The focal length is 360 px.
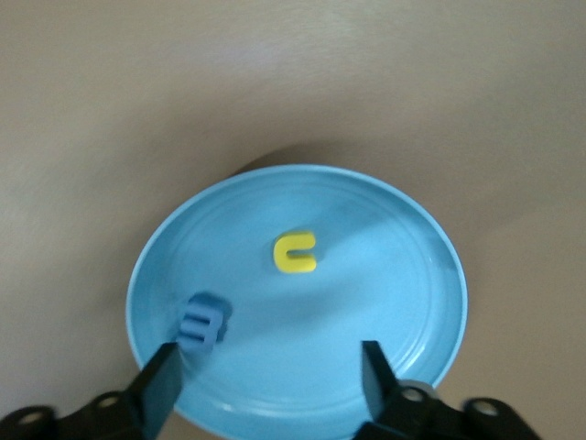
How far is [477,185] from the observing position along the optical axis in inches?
8.04

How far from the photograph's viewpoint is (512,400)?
26.5 centimetres

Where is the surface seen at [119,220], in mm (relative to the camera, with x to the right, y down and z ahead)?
(-103, -1, 206)

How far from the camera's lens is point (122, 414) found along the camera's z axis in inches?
3.95

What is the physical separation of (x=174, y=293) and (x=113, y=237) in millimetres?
49

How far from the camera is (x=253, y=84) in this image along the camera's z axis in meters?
0.182

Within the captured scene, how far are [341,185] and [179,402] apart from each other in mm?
173

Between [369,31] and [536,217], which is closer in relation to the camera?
[369,31]

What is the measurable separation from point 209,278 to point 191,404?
0.089 m

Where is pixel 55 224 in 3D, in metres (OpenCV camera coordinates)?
(-0.141, 0.002, 0.206)

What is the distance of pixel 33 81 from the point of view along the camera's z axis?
178mm

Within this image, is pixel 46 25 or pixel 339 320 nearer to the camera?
pixel 46 25

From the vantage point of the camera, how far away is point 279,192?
196mm

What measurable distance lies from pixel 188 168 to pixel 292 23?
0.302ft

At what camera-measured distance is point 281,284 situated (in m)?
0.221

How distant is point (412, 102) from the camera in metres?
0.187
